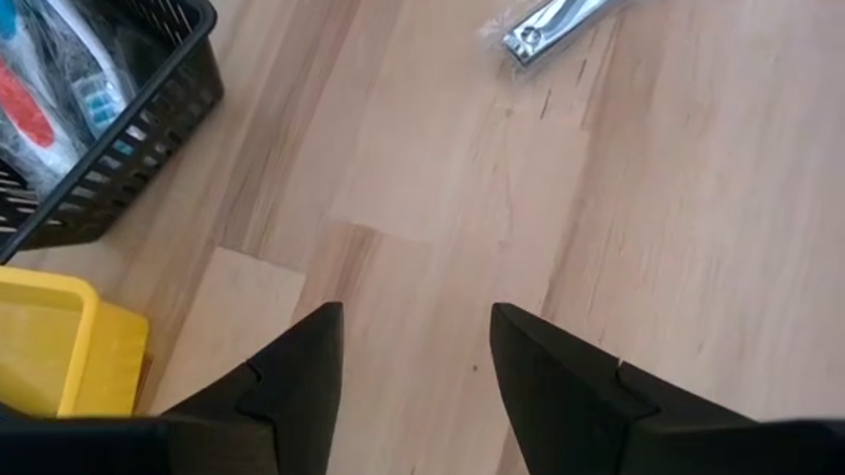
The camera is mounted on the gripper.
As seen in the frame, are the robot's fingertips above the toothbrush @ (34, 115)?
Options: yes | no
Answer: no
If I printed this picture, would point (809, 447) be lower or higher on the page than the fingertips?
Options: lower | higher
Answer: lower
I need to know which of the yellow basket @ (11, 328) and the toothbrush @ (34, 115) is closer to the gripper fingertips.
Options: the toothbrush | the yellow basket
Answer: the toothbrush
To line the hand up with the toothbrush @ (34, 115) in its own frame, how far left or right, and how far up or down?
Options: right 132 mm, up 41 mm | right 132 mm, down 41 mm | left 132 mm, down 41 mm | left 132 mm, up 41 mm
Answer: left 132 mm, up 41 mm
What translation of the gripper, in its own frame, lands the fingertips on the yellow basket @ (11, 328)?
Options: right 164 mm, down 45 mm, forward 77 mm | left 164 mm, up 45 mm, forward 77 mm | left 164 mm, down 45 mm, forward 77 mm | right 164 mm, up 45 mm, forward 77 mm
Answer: left 164 mm, down 45 mm, forward 77 mm
